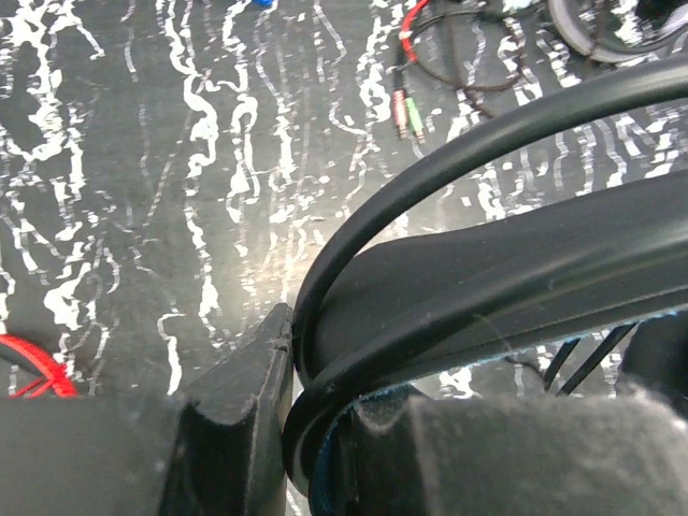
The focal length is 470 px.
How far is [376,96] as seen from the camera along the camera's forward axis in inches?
18.29

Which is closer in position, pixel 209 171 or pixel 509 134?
pixel 509 134

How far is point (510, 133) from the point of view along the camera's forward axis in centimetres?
8.2

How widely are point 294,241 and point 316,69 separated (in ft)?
0.565

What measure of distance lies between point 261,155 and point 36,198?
8.06 inches

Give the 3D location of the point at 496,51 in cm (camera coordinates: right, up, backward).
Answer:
(15.8, 21.6, -49.5)

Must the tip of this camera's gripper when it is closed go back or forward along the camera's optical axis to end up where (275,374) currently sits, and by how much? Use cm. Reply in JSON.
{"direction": "back", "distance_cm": 5.7}

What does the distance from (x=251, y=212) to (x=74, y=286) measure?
0.168m

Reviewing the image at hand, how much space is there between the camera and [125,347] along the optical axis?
1.297 feet

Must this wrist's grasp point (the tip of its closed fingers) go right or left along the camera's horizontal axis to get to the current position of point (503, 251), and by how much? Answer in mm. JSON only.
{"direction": "right", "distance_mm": 40}

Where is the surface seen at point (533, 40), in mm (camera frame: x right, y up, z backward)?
(201, 231, -504)

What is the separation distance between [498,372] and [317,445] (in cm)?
40.1

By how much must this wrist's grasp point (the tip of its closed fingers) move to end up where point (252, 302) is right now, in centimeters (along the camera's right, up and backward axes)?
(-7.2, -2.2, -27.2)

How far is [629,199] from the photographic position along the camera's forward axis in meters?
0.076

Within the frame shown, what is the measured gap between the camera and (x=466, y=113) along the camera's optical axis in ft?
1.577

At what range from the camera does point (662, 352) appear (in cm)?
16.9

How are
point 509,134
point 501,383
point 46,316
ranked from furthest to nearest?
point 501,383 → point 46,316 → point 509,134

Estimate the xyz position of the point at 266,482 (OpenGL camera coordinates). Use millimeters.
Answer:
(-12, -35, -72)

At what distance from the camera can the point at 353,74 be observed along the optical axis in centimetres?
46.2

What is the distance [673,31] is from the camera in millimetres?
496

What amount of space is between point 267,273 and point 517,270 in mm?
370

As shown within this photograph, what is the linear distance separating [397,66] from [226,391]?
0.454 metres

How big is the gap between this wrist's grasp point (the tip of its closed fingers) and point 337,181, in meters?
0.313

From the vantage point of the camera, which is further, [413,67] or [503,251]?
[413,67]

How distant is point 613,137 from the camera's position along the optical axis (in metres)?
0.510

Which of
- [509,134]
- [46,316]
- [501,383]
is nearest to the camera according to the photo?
[509,134]
